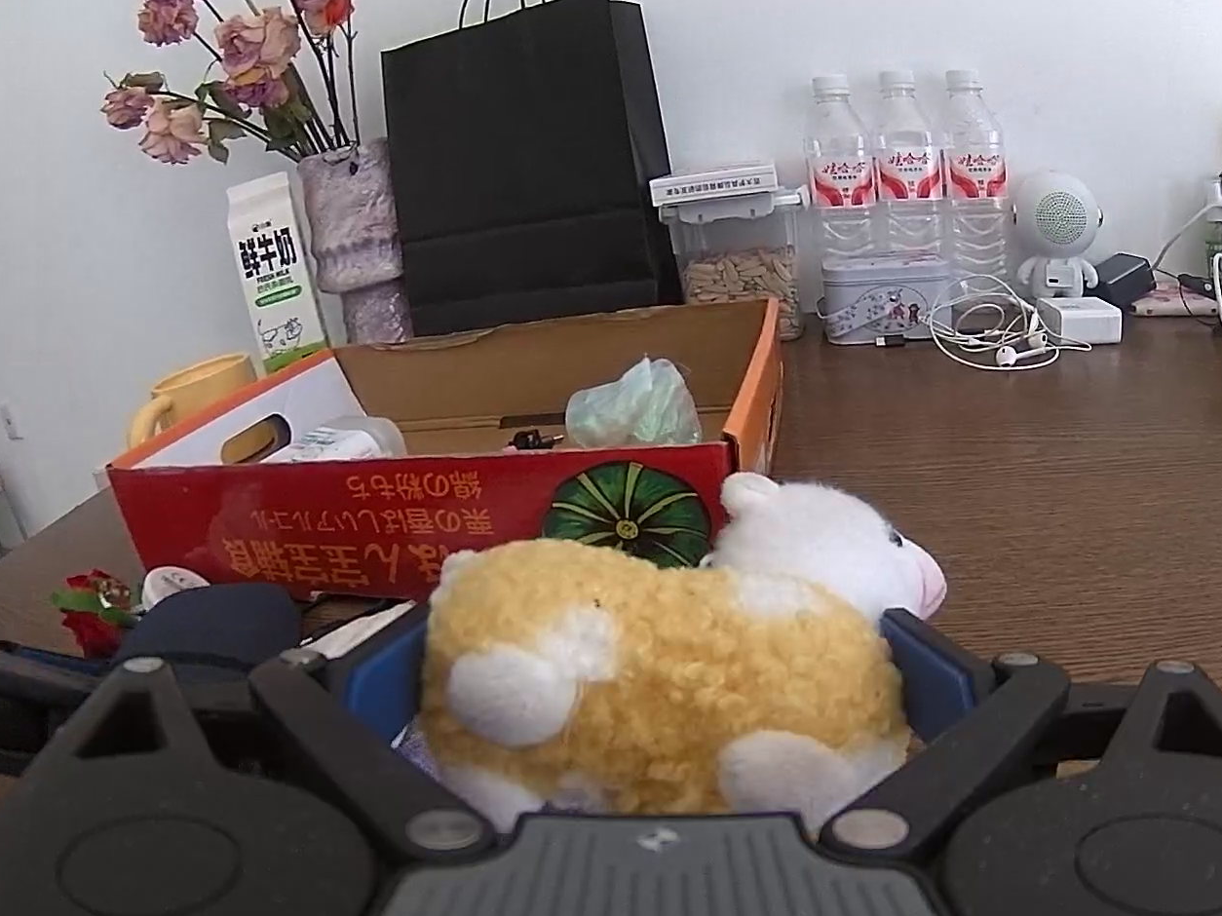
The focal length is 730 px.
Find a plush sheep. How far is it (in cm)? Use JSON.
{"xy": [587, 676], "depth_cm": 10.7}
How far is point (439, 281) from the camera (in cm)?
66.7
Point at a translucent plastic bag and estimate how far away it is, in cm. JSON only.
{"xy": [651, 407], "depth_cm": 34.0}
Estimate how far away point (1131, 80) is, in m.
0.525
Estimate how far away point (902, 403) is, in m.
0.435
